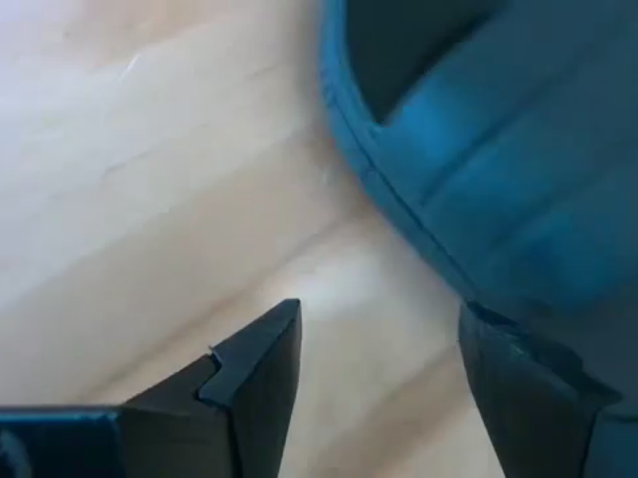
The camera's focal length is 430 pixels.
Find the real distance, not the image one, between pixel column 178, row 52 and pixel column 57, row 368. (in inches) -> Estimated: 4.2 in.
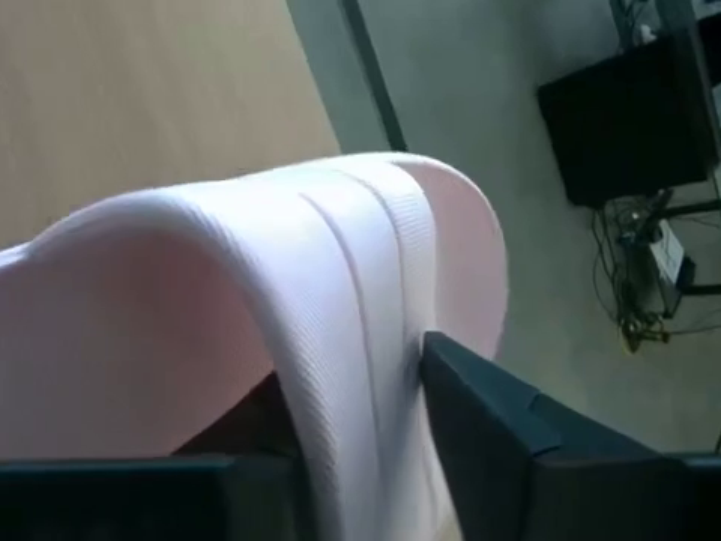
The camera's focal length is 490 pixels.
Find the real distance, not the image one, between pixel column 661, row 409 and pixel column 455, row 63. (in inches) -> Estimated: 77.8 in.
